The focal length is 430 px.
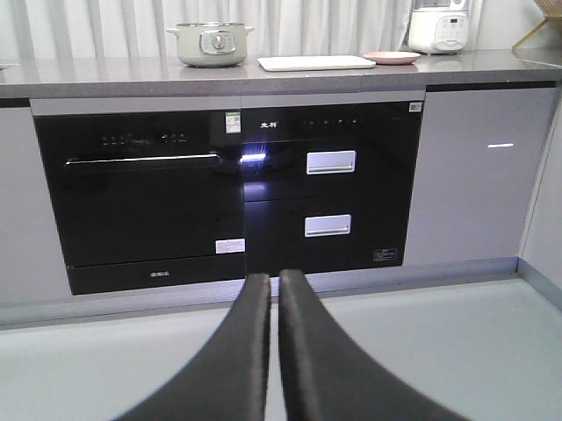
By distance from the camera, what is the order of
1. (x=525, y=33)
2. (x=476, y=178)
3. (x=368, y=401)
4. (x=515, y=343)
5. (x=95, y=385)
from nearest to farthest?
(x=368, y=401)
(x=95, y=385)
(x=515, y=343)
(x=476, y=178)
(x=525, y=33)

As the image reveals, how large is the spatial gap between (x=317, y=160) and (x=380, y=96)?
0.283 metres

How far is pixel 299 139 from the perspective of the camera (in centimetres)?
138.0

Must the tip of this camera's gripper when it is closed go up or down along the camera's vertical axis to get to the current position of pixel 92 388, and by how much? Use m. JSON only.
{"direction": "down", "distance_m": 0.534}

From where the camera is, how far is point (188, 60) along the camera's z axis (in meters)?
1.464

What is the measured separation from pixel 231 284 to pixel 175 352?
301 millimetres

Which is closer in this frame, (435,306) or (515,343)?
(515,343)

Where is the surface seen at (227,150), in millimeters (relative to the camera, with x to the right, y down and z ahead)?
(-137, -130, 1356)

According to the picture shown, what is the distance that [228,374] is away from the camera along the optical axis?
70mm

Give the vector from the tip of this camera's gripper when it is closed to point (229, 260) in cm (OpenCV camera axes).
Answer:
(-14.8, 21.4, 140.0)

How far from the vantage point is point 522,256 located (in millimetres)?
1698

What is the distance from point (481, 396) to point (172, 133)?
3.826 feet

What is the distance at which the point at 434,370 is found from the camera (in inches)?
51.45

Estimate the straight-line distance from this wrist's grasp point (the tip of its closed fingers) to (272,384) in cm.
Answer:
125.0

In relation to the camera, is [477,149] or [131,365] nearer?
[131,365]

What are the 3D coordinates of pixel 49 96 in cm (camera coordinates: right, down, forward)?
(-61.7, -26.7, 120.9)

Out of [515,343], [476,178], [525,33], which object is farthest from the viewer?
[525,33]

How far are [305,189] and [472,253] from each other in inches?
29.00

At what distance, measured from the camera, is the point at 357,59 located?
1.551m

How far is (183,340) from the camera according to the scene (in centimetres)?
142.9

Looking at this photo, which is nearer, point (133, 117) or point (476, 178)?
point (133, 117)

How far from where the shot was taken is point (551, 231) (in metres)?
1.533

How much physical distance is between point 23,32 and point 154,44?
49.5 cm

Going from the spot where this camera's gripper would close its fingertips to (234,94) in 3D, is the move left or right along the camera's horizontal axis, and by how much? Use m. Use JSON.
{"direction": "left", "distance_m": 0.112}

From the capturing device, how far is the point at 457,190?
154.1 cm

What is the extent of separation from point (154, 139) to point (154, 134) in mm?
14

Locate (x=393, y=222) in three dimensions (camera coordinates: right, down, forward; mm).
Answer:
(441, 110, 1561)
